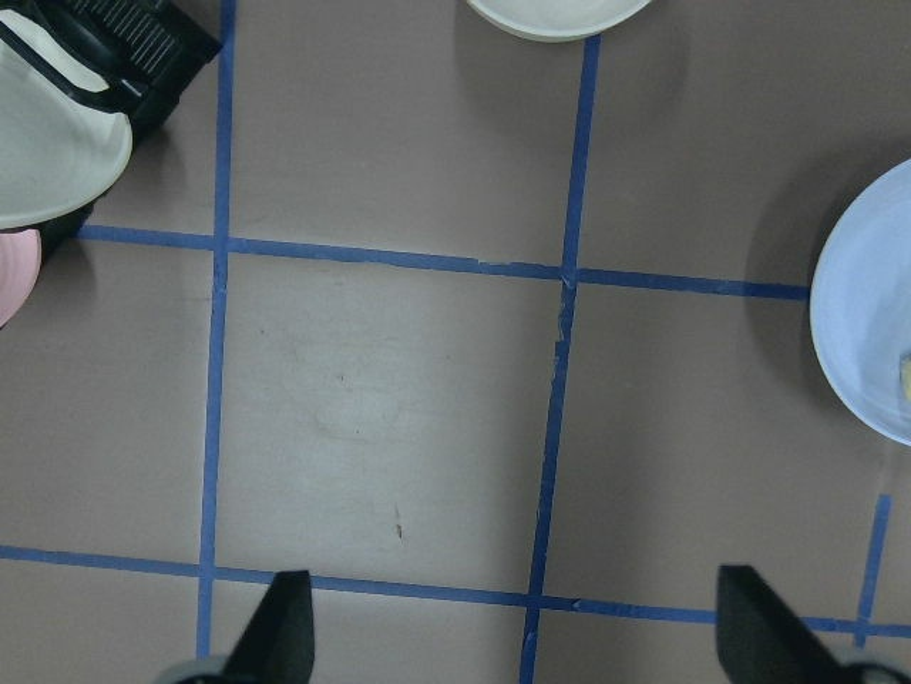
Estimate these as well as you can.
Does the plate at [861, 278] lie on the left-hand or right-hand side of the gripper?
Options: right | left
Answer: right
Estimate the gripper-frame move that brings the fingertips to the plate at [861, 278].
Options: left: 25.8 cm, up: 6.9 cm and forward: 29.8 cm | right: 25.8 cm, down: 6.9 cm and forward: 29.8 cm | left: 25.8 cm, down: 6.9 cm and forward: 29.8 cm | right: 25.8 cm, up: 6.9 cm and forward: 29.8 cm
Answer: right: 25.8 cm, up: 6.9 cm and forward: 29.8 cm
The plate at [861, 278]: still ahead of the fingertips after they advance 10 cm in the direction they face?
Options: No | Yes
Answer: Yes
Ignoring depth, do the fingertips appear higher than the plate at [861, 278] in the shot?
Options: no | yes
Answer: no
